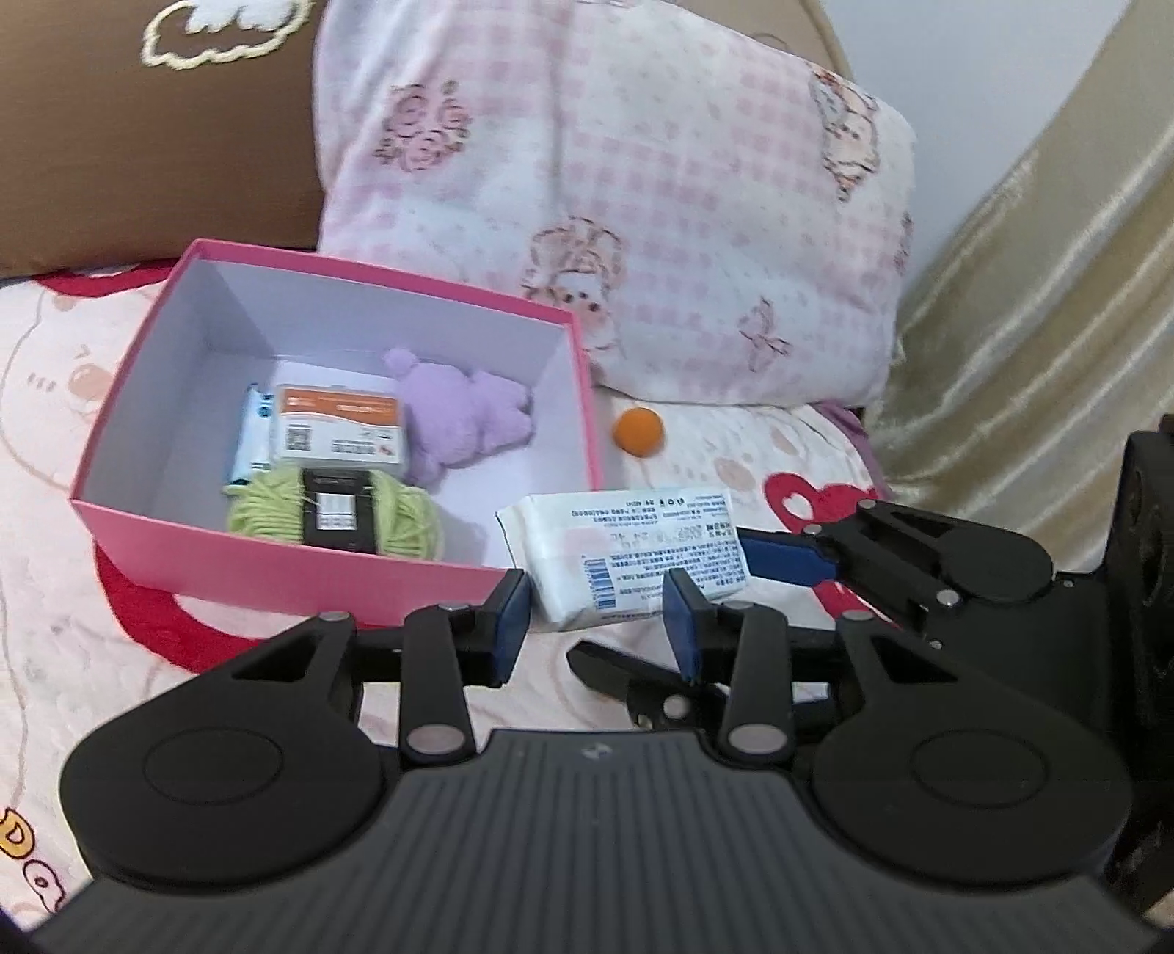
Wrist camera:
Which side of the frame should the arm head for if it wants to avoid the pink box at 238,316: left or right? right
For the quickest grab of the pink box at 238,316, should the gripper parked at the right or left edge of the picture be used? left
